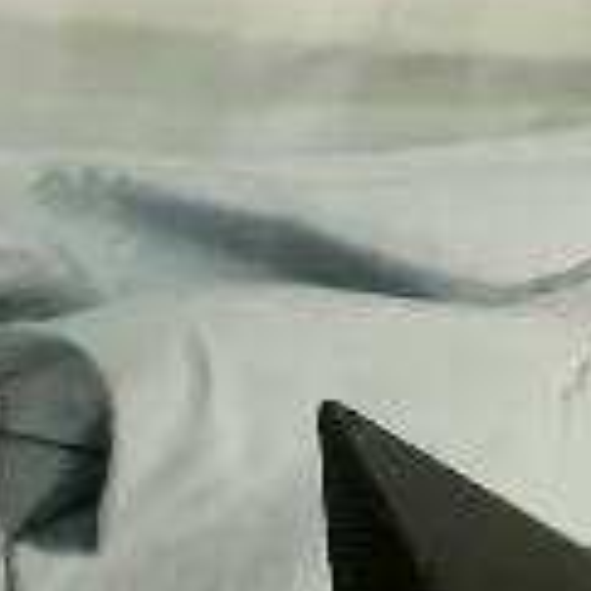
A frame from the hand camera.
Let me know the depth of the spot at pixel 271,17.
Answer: 8.9 in
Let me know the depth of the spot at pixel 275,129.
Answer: 9.5 in
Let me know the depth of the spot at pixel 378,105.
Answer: 10.4 in
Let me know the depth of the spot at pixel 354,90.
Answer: 10.0 in
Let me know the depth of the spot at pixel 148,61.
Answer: 8.2 in
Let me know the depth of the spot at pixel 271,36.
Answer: 9.0 in
